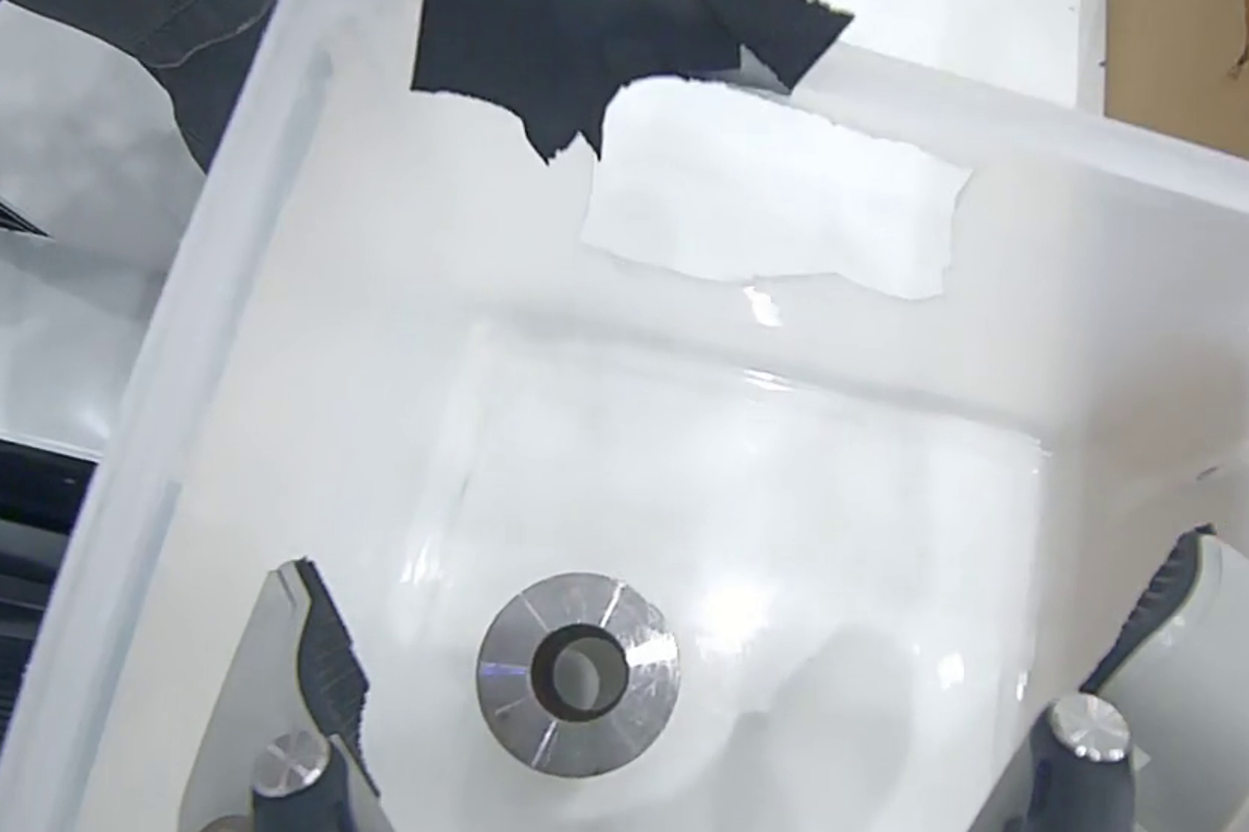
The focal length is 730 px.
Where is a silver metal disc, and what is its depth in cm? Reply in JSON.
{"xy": [575, 662], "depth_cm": 13.9}
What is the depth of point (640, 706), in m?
0.136
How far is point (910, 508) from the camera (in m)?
0.205
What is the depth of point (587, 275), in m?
0.182
